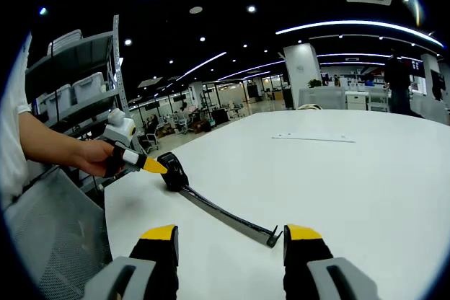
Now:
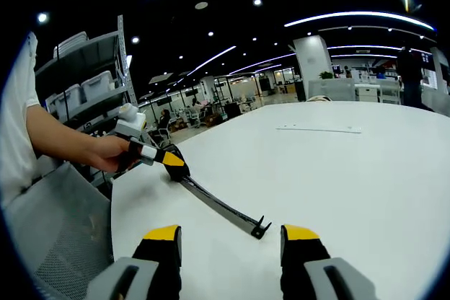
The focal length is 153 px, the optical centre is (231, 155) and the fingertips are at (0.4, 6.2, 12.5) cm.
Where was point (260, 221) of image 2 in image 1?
[274, 231]
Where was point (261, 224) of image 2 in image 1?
[274, 234]
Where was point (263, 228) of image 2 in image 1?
[275, 237]
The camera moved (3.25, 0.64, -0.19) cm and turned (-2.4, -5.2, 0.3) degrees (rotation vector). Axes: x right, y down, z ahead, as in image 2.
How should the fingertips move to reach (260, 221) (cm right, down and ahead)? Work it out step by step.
Match in image 1: (274, 231)
Lens distortion: too large to triangulate
Estimated depth ≈ 15.6 cm
Right of the camera ≈ 3.2 cm
Down from the camera ≈ 7.4 cm
From the fingertips = (right, down, depth) - fingertips = (3.2, 7.4, 15.6) - (0.4, 6.2, 12.5) = (2.8, 1.2, 3.1) cm
Is that point where the fingertips would close? no
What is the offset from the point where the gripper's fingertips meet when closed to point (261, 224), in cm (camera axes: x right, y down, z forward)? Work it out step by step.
Match in image 1: (274, 234)
Lens distortion: too large to triangulate
Estimated depth ≈ 18.0 cm
Right of the camera ≈ 3.8 cm
Down from the camera ≈ 9.0 cm
From the fingertips = (right, down, depth) - fingertips = (3.8, 9.0, 18.0) - (0.4, 6.2, 12.5) = (3.4, 2.8, 5.5) cm
Is that point where the fingertips would close? no
